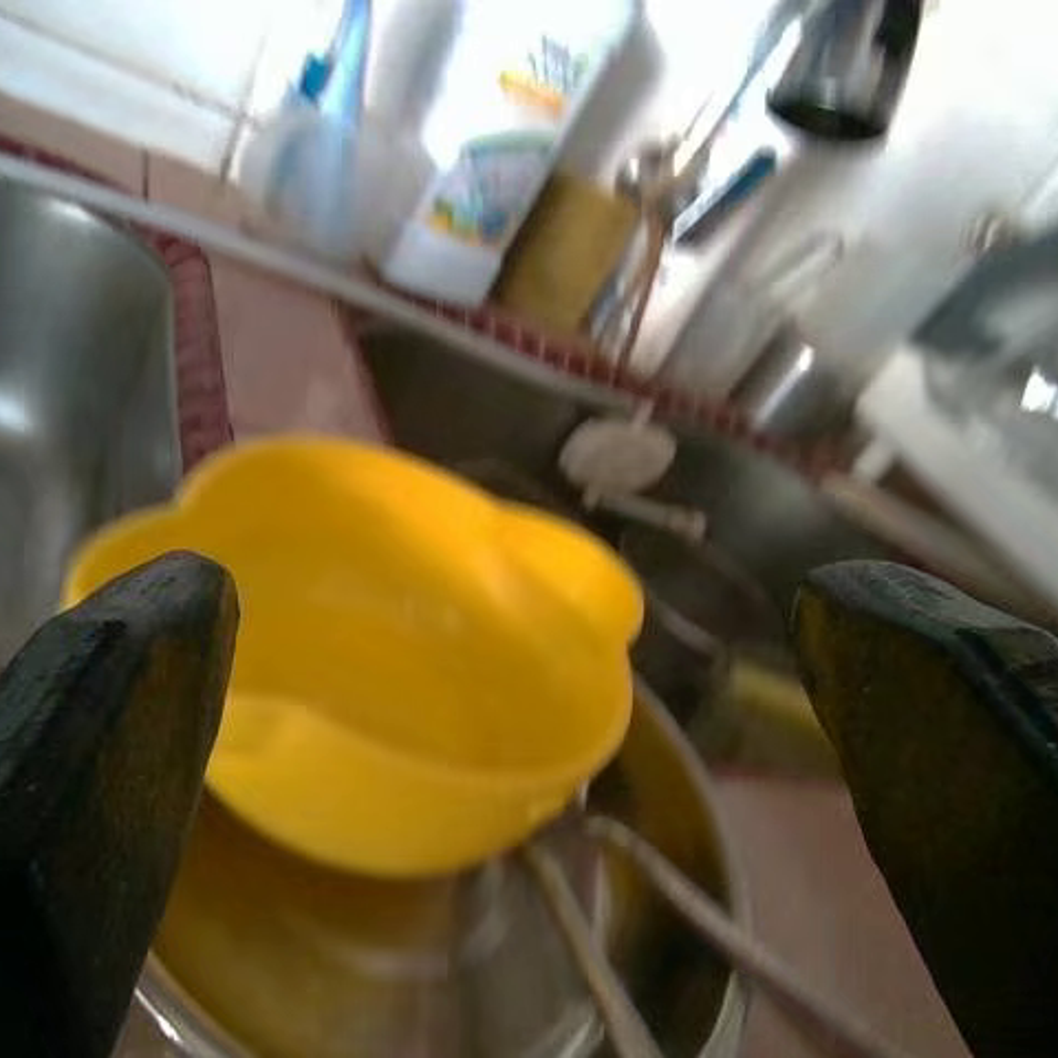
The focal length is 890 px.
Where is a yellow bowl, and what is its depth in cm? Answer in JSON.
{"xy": [419, 765], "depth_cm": 15.2}
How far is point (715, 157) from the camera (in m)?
0.558
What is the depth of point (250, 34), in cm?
47.9
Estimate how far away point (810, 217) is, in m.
0.641
